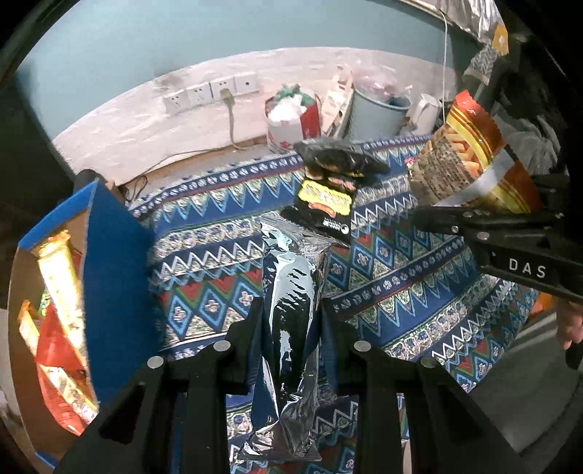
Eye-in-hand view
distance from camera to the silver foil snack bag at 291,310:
10.4 centimeters
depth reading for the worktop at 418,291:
23.9 centimeters
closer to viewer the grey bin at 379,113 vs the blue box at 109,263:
the blue box
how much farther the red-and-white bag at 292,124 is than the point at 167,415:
55.4 centimeters
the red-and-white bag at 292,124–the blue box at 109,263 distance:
61.4 centimeters
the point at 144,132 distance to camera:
61.4 centimeters
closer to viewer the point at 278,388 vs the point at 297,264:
the point at 278,388
